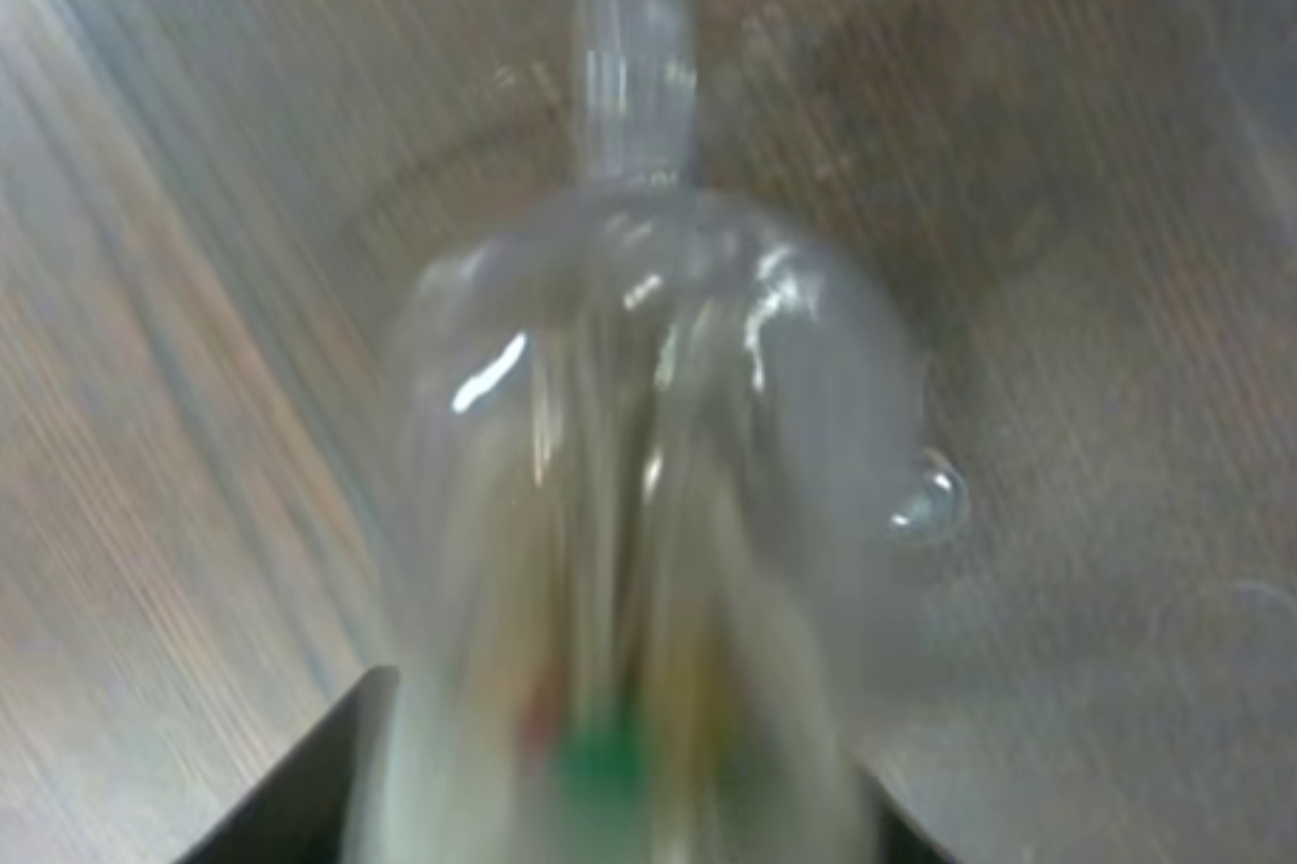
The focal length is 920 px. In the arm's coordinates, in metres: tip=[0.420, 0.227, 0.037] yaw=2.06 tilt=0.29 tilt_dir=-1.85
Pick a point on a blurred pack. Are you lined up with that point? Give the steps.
Blurred pack: pixel (632, 494)
Where the gripper would land: (611, 554)
Error right in the picture ≈ 0.003 m
Error up in the picture ≈ 0.010 m
Picture right, in the arm's axes = (cos(yaw), sin(yaw)) = (cos(2.06), sin(2.06)) = (-0.470, 0.883)
Picture up, in the arm's axes = (-sin(yaw), cos(yaw)) = (-0.883, -0.470)
Move = error right × picture right + error up × picture up = 0.003 × (-0.470, 0.883) + 0.010 × (-0.883, -0.470) = (-0.010, -0.002) m
Target = tip + move = (0.420, 0.227) + (-0.010, -0.002) = (0.410, 0.225) m
Length of the move = √((-0.010)² + (-0.002)²) = 0.010 m
Lined up (within 0.02 m)? 0.010 < 0.02, so yes
